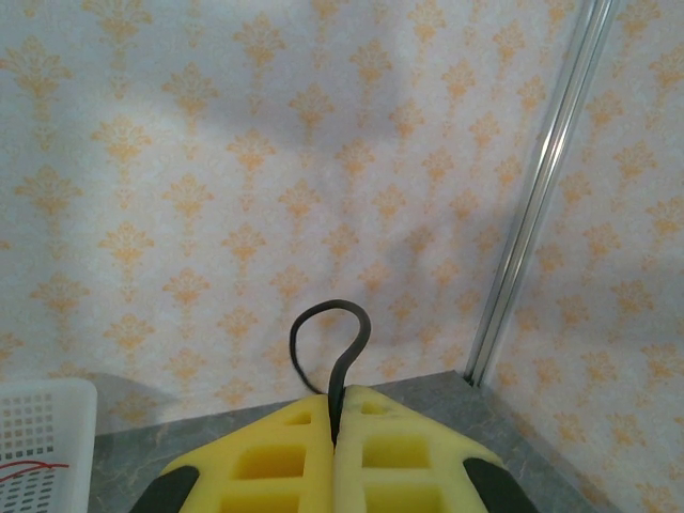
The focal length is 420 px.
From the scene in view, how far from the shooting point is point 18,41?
387 millimetres

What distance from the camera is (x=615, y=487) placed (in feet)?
2.07

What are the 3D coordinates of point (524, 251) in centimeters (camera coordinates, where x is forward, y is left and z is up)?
(74.3, -33.2, 1.0)

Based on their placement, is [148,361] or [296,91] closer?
[296,91]

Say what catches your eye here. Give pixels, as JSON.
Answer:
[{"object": "black wire", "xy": [332, 305]}]

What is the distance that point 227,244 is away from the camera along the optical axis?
1.812 feet

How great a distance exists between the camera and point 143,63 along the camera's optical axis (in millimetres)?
433

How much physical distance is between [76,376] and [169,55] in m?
0.41

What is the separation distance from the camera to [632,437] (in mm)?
605

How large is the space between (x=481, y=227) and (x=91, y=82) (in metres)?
0.60

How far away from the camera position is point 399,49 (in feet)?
1.77

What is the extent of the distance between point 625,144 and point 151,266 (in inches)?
26.44

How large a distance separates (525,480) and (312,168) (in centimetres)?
55.2

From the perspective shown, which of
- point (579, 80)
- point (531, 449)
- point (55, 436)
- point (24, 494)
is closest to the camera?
point (24, 494)

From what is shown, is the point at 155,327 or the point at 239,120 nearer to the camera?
the point at 239,120

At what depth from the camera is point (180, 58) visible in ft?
1.46

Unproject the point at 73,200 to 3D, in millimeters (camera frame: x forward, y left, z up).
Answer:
(458, 289, 63)

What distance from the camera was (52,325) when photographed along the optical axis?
50.1cm
